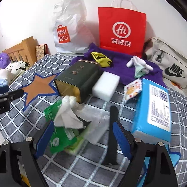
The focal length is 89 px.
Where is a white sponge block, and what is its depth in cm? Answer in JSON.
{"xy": [105, 85], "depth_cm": 22.1}
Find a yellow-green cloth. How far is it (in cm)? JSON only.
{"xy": [102, 59], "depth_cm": 31.5}
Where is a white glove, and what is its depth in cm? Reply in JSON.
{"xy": [139, 64], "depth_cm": 27.4}
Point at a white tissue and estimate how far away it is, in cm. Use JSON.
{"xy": [67, 115], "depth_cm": 16.7}
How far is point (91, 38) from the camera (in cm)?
38.5
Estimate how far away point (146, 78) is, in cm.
28.0
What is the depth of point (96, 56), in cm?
35.8
